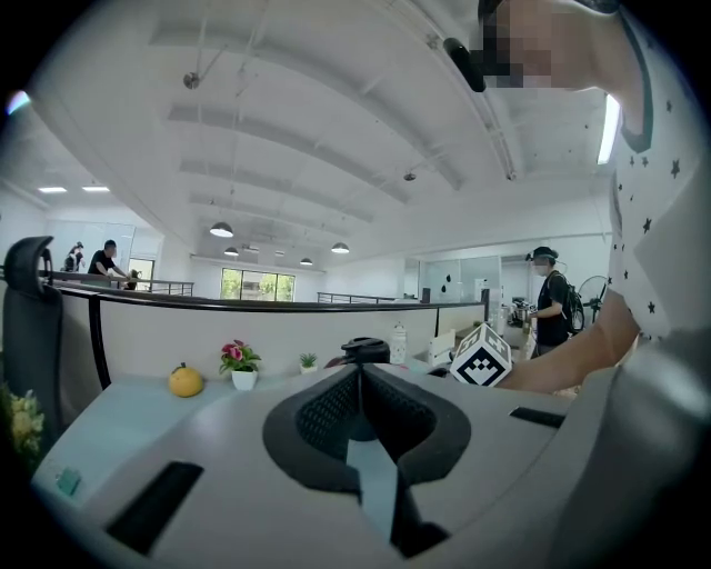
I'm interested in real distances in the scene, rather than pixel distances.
If I drew a straight line from the point at (393, 236) to the point at (322, 299), how long would it be?
322cm.
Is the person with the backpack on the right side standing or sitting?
Standing
Distance of the point near (367, 350) from the lens?
32cm.
Find the real distance, not the image one, between the point at (338, 333) and the point near (367, 350).
40cm.
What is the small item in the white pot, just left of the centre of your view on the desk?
A potted plant with pinkish-red flowers
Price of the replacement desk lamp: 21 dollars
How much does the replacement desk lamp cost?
The replacement desk lamp costs 21 dollars.
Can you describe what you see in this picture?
I see a desk with potted plants and a yellow-orange round object behind my dark gripper, in a bright white open room with a few people around and hanging lamps overhead.
